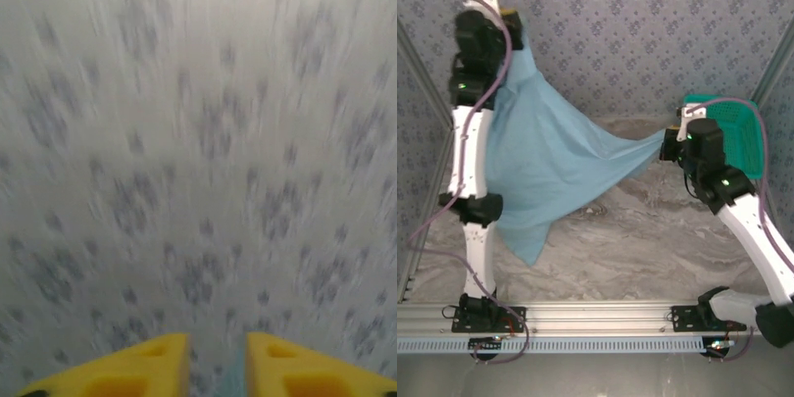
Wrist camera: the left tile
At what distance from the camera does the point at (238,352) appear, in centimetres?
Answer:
35.6 centimetres.
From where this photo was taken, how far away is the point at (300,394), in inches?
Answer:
2.8 inches.
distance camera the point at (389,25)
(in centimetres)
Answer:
26.6 centimetres.
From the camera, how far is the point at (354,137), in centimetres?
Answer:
29.3 centimetres.
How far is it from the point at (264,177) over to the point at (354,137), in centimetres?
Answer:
7.6 centimetres.
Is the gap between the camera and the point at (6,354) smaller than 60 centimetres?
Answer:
Yes.
